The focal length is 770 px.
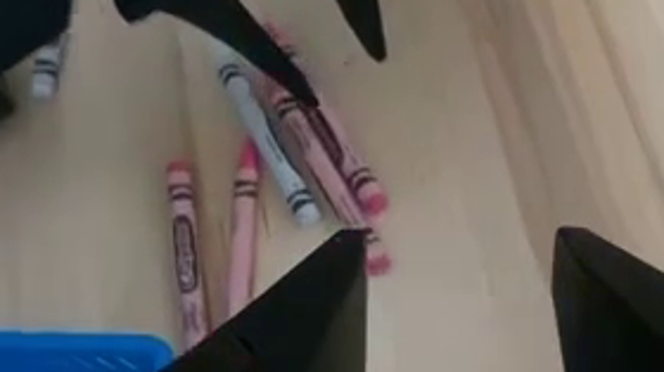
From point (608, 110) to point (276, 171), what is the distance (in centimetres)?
12.6

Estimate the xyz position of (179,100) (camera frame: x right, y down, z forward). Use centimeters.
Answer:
(-6.0, -3.5, 31.3)

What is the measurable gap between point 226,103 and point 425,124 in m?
0.08

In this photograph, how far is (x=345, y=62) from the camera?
0.30 m

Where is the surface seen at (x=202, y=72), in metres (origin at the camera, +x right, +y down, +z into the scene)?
(-0.052, -0.047, 0.315)

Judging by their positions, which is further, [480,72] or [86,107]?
[86,107]

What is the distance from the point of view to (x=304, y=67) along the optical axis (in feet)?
1.00

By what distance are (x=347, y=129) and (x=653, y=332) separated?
22.7cm

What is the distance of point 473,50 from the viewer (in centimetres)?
29.6

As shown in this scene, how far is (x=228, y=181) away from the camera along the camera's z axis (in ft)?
0.98

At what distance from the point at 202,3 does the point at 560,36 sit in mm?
141

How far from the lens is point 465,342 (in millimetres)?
265

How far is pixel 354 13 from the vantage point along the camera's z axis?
0.26 metres

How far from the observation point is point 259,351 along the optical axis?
7.1 centimetres

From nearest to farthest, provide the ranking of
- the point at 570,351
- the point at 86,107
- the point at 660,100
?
the point at 570,351 → the point at 660,100 → the point at 86,107

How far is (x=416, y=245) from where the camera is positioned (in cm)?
27.8

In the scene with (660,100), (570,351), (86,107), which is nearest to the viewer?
(570,351)

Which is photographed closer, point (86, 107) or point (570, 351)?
point (570, 351)

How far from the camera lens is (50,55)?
0.33m

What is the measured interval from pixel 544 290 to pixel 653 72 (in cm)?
9.4

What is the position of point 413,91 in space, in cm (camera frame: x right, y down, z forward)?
(3.2, -3.7, 29.6)

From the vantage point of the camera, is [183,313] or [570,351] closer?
[570,351]

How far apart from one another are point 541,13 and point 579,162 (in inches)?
2.50
